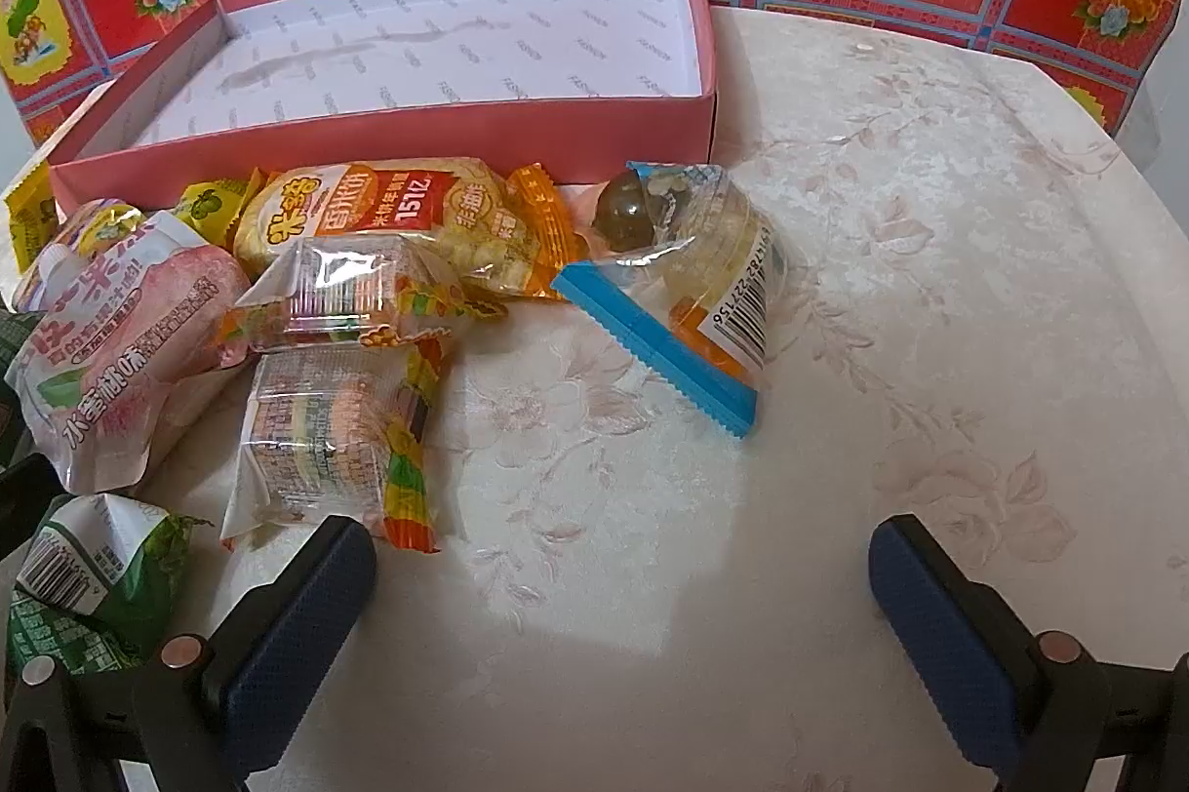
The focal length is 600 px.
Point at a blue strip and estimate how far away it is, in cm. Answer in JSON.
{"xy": [638, 332], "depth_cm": 12.4}
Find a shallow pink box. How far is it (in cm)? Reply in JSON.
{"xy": [568, 54], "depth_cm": 23.1}
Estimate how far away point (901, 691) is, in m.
0.095
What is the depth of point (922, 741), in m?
0.088
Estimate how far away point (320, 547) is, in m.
0.091
